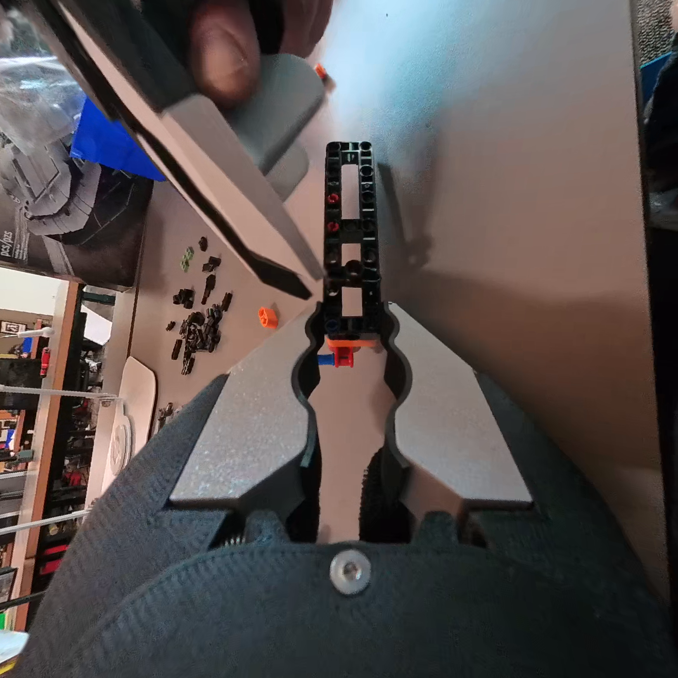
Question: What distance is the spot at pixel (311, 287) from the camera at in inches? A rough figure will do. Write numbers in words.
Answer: Eight inches.

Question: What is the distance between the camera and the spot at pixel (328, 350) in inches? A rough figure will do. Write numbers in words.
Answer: Seven inches.

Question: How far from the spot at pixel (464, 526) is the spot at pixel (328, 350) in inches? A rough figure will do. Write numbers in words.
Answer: Five inches.

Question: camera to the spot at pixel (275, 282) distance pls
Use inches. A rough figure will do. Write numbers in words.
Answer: Six inches.

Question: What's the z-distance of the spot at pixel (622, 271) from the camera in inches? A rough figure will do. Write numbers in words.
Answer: Four inches.

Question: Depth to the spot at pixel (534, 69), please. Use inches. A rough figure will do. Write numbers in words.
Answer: Five inches.

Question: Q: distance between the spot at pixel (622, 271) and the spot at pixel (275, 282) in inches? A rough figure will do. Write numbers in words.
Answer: Five inches.

